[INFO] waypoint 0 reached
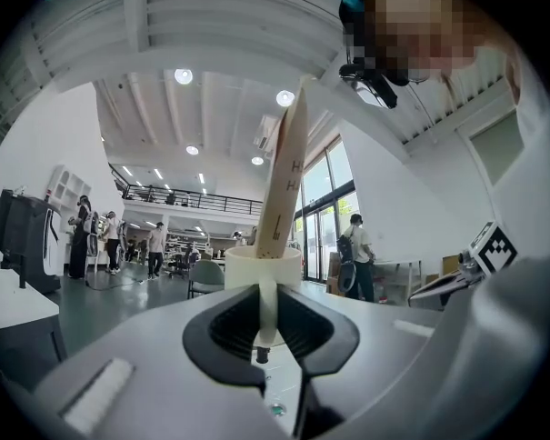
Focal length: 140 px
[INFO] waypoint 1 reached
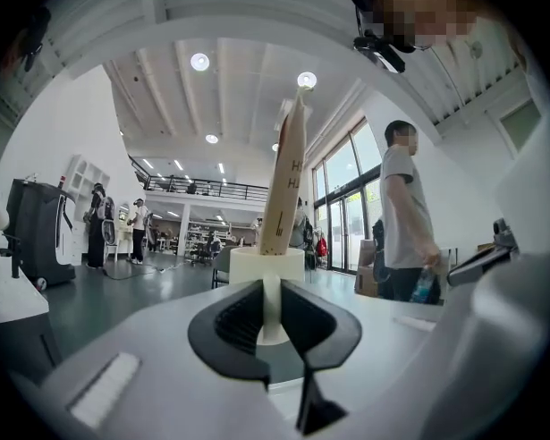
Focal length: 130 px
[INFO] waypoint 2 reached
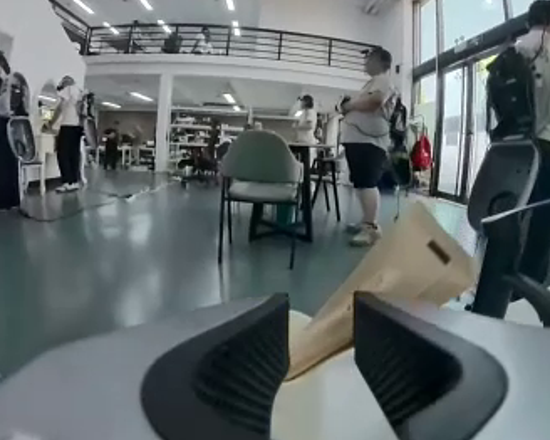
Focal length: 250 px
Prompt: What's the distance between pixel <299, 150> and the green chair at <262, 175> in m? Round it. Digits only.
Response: 0.7

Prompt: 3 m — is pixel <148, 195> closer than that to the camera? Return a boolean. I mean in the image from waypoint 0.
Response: false

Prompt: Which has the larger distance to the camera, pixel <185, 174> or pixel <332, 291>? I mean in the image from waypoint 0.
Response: pixel <185, 174>

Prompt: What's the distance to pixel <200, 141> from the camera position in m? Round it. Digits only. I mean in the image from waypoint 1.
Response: 6.1

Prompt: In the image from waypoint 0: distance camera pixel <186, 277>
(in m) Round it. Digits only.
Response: 3.8

